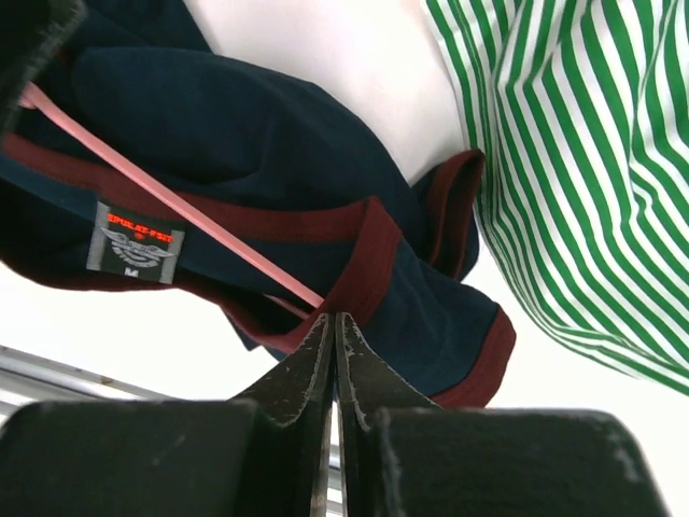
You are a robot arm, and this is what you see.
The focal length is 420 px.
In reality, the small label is 4.2 centimetres wide.
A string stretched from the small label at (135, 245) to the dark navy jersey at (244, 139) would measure 7.3 centimetres.
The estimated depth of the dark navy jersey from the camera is 20.4 centimetres.
